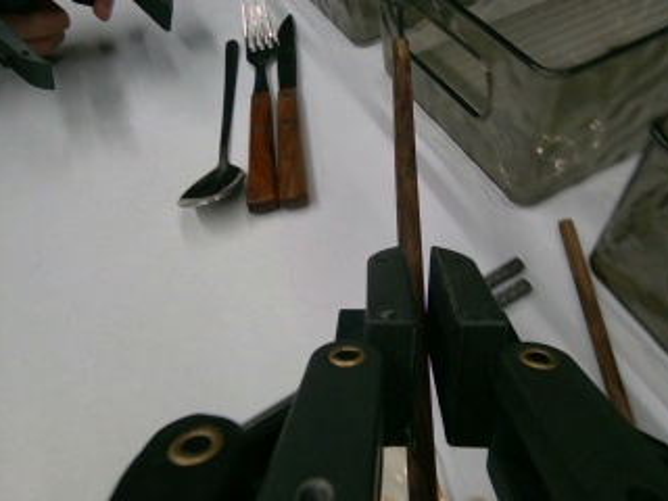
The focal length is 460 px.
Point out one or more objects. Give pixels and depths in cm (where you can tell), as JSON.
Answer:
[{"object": "loose chopstick", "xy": [587, 303], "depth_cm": 18.2}, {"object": "brown chopstick", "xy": [406, 157]}]

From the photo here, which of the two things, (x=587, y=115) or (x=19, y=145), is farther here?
(x=19, y=145)

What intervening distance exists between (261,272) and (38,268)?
12.7 centimetres

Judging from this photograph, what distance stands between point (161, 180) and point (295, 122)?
8.7 centimetres

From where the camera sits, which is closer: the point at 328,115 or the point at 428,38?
the point at 428,38

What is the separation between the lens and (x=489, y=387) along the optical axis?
7.2 cm

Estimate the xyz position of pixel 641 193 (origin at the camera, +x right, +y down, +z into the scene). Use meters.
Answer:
(0.104, -0.019, 0.145)

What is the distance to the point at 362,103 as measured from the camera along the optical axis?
0.938ft

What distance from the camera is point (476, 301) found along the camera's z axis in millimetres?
76

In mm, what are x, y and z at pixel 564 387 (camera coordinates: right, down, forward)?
(31, 19, 59)

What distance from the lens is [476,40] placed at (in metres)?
0.189

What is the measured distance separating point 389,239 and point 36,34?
1.001 ft

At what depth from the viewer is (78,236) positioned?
264 mm

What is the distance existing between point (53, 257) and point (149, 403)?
114mm

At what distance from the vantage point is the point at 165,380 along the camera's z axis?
0.659 ft

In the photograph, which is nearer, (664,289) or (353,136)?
(664,289)

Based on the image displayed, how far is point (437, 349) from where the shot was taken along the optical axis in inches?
3.32

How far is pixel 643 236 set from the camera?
0.152 metres
